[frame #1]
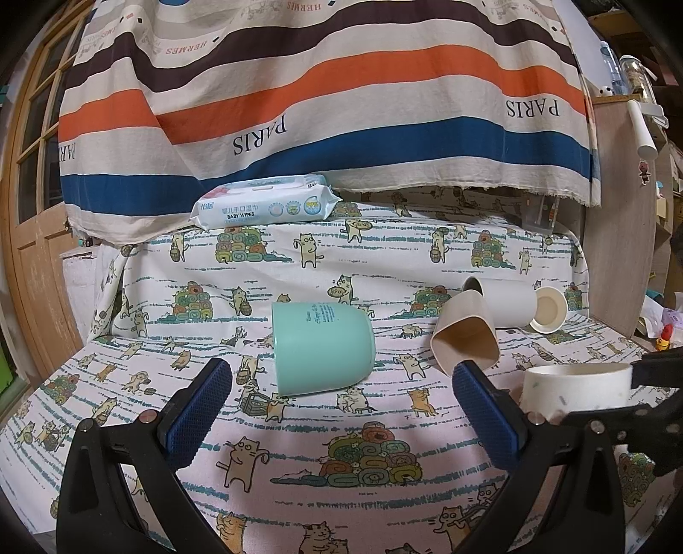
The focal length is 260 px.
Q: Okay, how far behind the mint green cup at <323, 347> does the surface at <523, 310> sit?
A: Around 115 mm.
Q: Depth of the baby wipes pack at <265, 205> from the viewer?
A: Around 336 mm.
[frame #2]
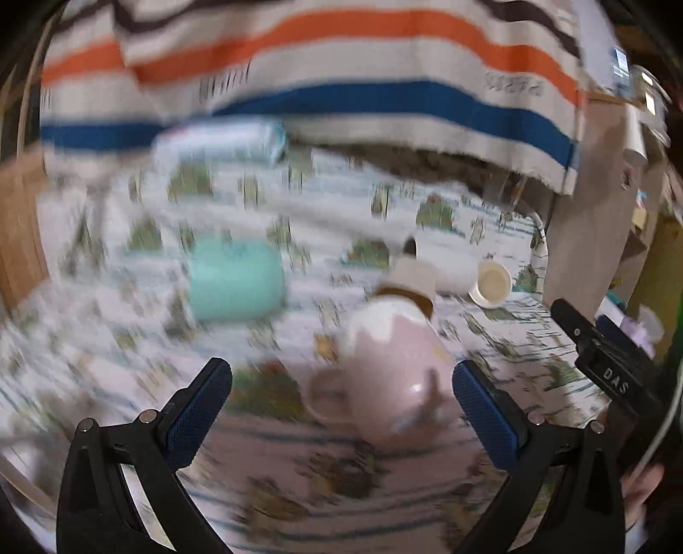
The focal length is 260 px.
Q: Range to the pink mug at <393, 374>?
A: Around 148 mm.
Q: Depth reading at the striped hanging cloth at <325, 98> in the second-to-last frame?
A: Around 344 mm.
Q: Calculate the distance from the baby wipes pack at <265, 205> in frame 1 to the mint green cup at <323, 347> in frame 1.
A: Around 221 mm.
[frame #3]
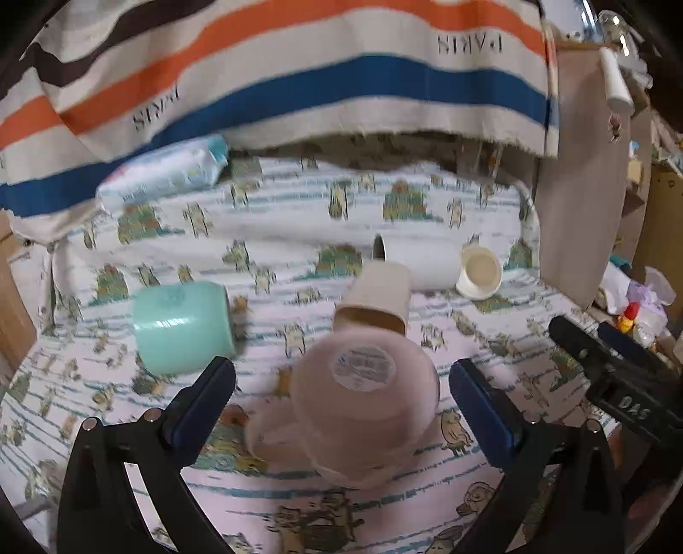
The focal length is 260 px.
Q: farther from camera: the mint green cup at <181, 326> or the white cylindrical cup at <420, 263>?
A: The white cylindrical cup.
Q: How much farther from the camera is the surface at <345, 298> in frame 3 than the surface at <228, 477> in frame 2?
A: 108 mm.
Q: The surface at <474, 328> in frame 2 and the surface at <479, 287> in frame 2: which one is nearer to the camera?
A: The surface at <474, 328> in frame 2.
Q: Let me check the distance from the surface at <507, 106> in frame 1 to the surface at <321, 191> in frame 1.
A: Around 398 mm.
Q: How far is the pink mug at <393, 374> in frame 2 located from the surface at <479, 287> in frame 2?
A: Around 371 mm.
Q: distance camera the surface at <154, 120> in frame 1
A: Around 273 mm.
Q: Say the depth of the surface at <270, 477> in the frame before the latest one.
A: Around 138 mm.
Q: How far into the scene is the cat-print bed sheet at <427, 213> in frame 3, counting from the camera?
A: Around 384 mm.
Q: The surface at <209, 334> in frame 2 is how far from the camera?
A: Around 248 mm.
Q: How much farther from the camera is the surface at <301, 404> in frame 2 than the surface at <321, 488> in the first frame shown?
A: 56 mm.
